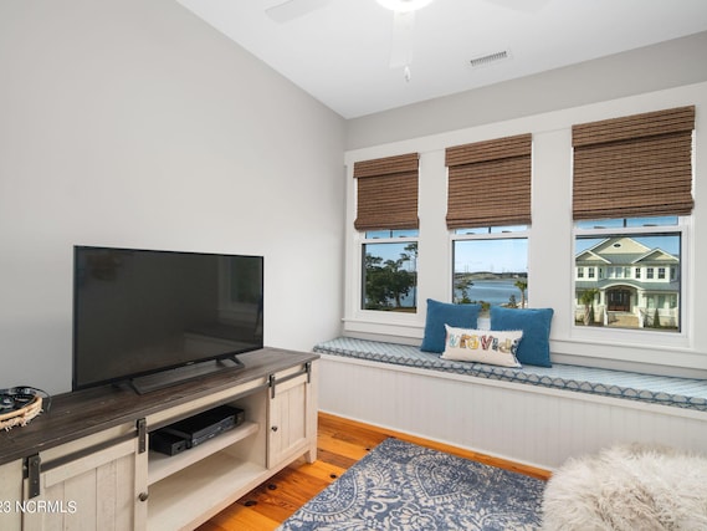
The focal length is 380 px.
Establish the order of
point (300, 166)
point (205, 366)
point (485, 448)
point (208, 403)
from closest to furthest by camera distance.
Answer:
1. point (208, 403)
2. point (205, 366)
3. point (485, 448)
4. point (300, 166)

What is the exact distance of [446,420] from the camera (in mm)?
2714

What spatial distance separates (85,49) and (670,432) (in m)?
3.66

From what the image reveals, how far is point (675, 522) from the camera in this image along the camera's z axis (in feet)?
4.42

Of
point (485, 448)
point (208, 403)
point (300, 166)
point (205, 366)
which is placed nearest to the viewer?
point (208, 403)

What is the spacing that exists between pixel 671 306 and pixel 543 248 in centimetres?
88

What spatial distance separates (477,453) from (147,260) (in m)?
2.38

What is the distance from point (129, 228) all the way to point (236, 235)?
701mm

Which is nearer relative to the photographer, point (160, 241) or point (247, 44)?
point (160, 241)

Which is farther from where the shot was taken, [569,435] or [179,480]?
[569,435]

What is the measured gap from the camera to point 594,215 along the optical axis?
8.55 ft

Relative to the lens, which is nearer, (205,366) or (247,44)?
(205,366)

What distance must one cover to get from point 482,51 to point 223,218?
2.12m

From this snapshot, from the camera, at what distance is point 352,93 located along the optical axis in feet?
10.6

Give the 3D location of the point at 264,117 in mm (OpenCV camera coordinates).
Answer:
(-666, -1105, 2826)

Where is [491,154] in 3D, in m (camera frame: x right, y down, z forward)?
(1.11, -0.89, 2.99)

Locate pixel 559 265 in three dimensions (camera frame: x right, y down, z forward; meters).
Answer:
(1.53, 0.00, 2.74)

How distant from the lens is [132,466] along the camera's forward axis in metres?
1.44

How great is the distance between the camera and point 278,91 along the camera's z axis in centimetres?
295

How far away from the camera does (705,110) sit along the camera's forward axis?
2.32 m

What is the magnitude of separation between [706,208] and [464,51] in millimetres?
1854

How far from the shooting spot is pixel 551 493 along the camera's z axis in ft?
5.49

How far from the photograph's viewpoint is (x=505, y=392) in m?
2.51
